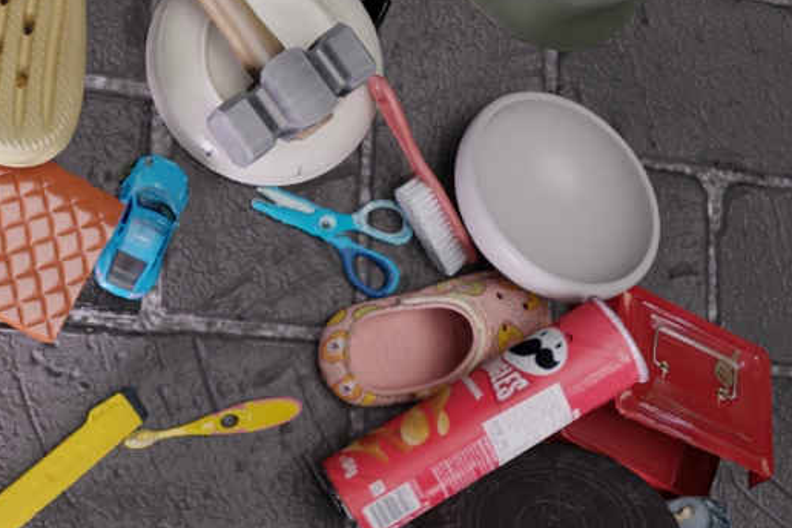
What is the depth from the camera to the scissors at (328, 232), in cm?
105.7
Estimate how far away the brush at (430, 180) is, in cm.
105.8
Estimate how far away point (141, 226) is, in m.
0.972
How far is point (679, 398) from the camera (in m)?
1.061
